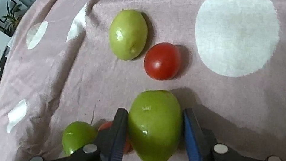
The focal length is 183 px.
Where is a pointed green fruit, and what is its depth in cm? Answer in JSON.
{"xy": [154, 127], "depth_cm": 10.0}
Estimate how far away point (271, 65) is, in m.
0.113
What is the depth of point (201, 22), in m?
0.140
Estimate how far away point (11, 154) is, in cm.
19.3
